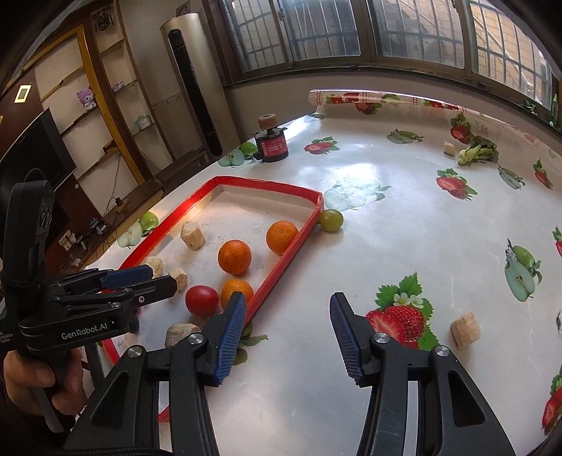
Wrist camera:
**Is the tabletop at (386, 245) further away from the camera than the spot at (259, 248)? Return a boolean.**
False

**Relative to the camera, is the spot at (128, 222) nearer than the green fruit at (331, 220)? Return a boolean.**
False

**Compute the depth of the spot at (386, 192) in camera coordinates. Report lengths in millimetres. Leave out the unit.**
276

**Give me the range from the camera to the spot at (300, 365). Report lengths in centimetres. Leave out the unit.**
15.6

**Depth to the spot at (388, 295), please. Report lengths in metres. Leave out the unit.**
0.180

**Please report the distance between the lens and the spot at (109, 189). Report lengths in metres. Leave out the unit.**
1.467

